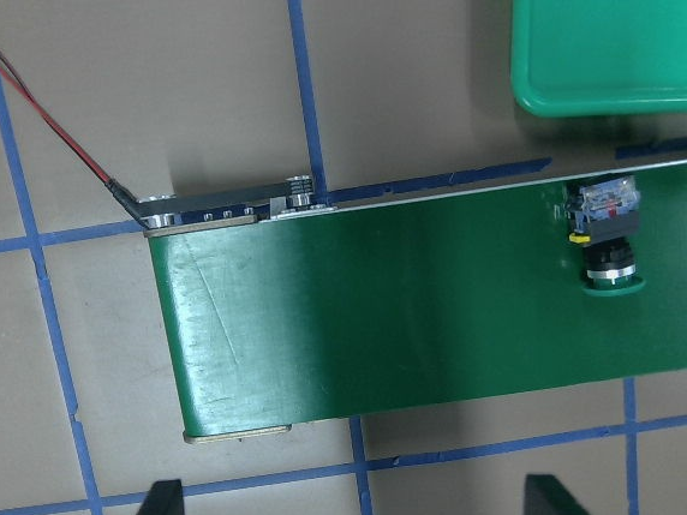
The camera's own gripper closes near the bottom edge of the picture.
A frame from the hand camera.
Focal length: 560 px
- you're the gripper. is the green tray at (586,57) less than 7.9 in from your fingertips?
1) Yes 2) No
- 2)
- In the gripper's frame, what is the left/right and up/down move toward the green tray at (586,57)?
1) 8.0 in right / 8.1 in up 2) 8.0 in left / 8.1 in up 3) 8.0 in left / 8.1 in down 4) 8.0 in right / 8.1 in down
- 1)
